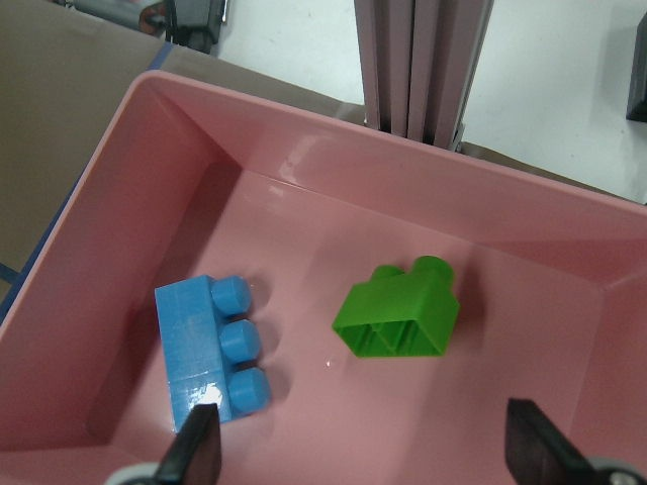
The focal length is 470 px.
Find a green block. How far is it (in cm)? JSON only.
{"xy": [398, 313], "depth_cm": 26.7}
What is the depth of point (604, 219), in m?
0.236
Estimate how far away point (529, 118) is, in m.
0.435
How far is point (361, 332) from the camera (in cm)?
30.1
